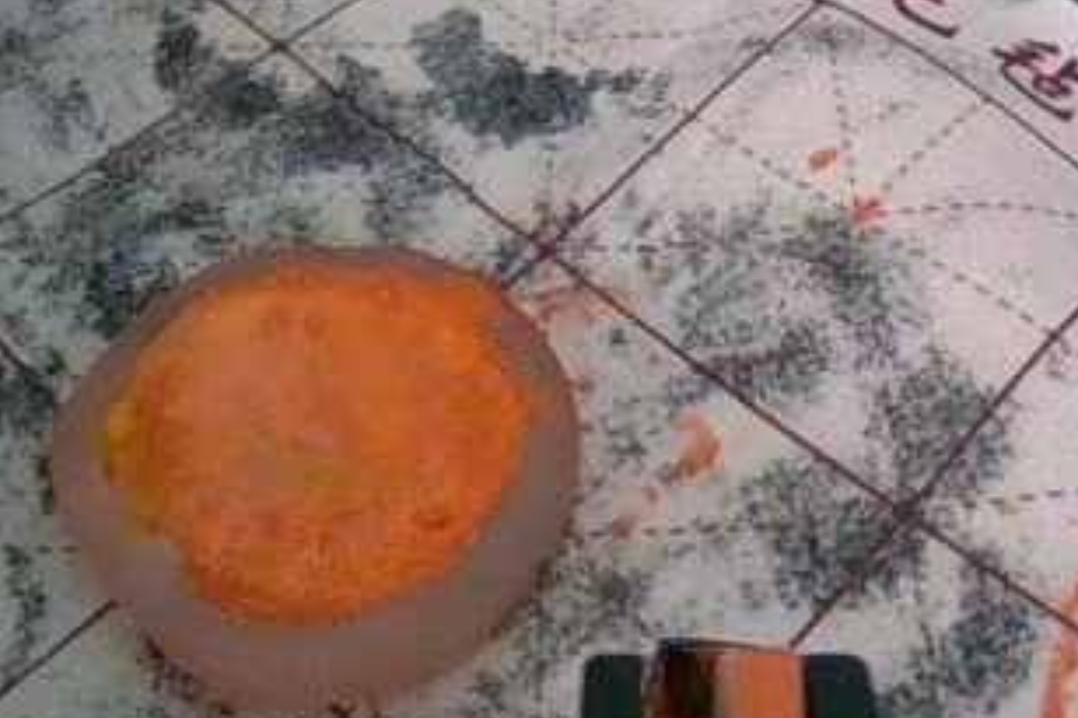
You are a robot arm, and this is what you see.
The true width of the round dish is 9.0 cm.
